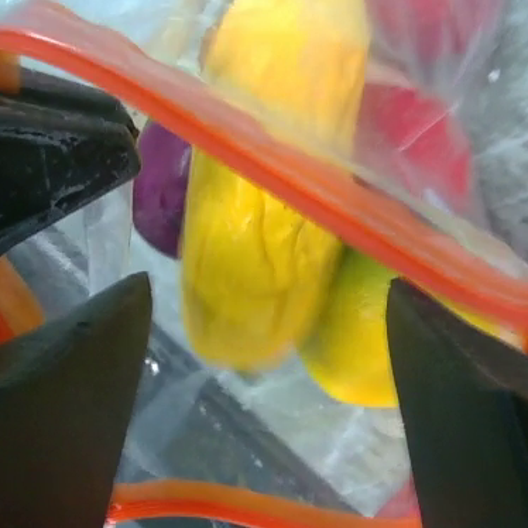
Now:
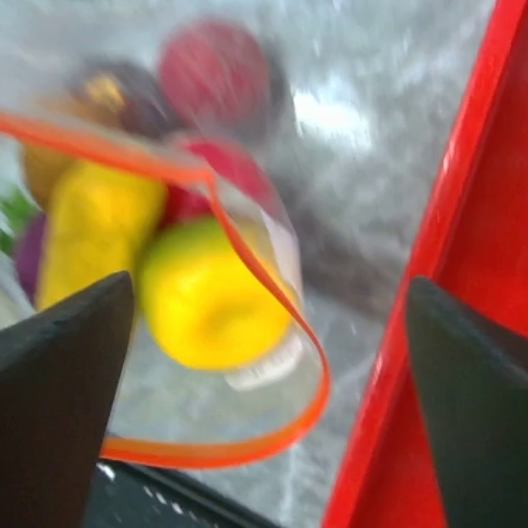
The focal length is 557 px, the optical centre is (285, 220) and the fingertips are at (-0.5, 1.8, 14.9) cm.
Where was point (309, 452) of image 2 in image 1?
[372, 422]
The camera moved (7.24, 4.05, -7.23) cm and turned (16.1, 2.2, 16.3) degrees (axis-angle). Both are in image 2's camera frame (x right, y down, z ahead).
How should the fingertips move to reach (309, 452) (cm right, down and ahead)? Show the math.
Match in image 1: (372, 422)
Lens distortion: small
Without the rotation = (372, 422) rotated by (-16.1, -2.2, -16.3) degrees = (447, 583)
Shift in x = 447 - 309 = 138 px
Pixels from centre = 447 - 285 = 162 px
Depth = (focal length * move right - pixels from centre * move ahead) / shift = (557 * 7.24 - 162 * (-7.23)) / 138 = (4032.68 - (-1171.26)) / 138 = 5203.94 / 138 = 37.7 cm
Right of the camera = (x - centre x) * depth / focal length = (309 - 285) * 37.7 / 557 = 1.6 cm
Down from the camera = (y - centre y) * depth / focal length = (452 - 220) * 37.7 / 557 = 15.7 cm
Offset = (right, down, depth) - fingertips = (1.6, 15.7, 37.7) - (-0.5, 1.8, 14.9) = (2.1, 13.9, 22.8) cm
Between the fingers? no
